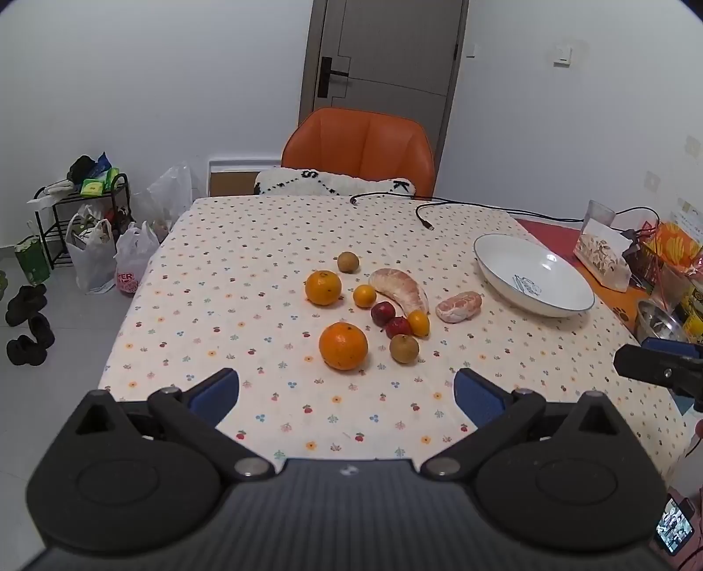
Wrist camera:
Query: Depth to pixel (308, 139), please. Answer in meters.
Result: Around 0.95 meters.
Query: What's the distance to pixel (210, 146) from the camera position? Answer in meters.
Result: Around 1.55 meters.
Query: how far apart pixel (382, 19) and pixel (126, 175)
Answer in meters.
Result: Around 1.69 meters.
Query: Depth to pixel (183, 55), please. Answer in meters.
Result: Around 1.20 meters.
